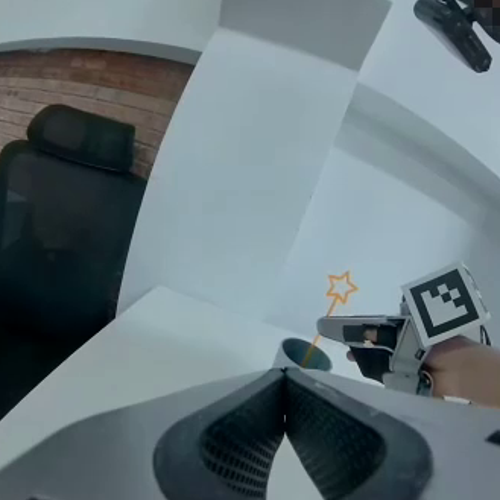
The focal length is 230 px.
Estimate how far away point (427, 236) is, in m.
0.772
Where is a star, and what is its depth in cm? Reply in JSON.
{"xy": [341, 286], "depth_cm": 80.0}
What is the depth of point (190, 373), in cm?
34.4
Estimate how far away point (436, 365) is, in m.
0.198
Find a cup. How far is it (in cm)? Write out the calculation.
Location: (294, 350)
Edge pixels: (279, 352), (328, 355)
Apparent span = √((328 − 279)² + (355 − 352)²) = 49 px
Actual span ≈ 7.2 cm
Distance from the camera = focal length × actual span ÷ apparent span = 230 × 7.2 ÷ 49 = 33.8 cm
